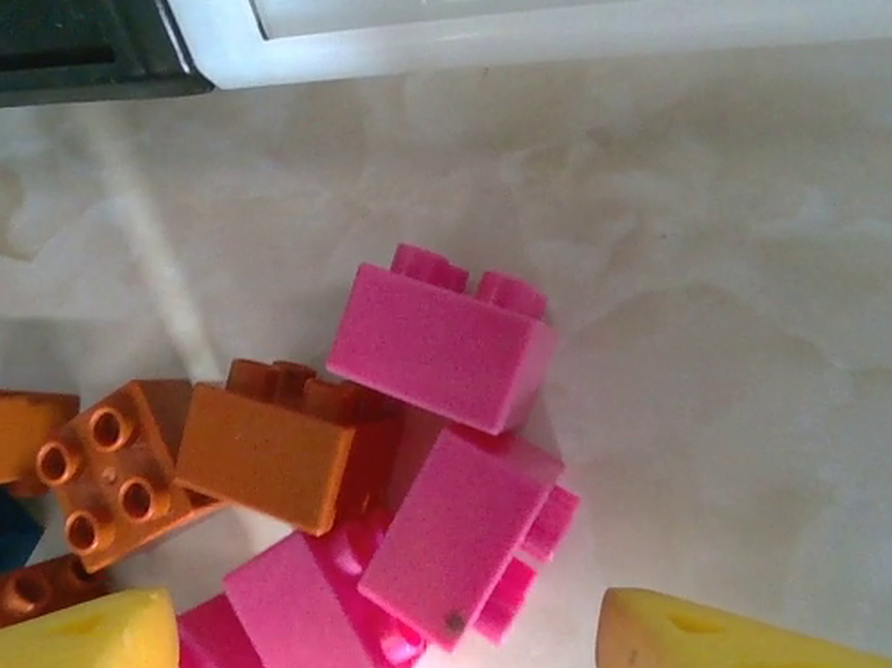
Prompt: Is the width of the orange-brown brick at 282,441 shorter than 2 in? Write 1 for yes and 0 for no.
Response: 1

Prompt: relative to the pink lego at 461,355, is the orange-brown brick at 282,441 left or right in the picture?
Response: Left

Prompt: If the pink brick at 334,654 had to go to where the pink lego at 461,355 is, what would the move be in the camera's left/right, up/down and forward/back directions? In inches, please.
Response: 0.8 in right / 2.0 in up / 0.2 in back

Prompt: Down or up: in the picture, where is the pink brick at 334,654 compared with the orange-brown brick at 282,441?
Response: Down

